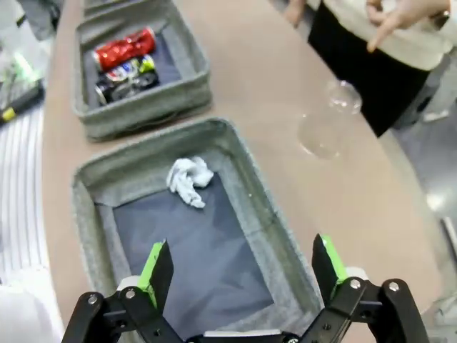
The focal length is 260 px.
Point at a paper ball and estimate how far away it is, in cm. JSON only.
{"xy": [189, 181], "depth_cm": 34.0}
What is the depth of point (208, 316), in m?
0.299
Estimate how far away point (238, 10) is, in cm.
59.2
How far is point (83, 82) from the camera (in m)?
0.433
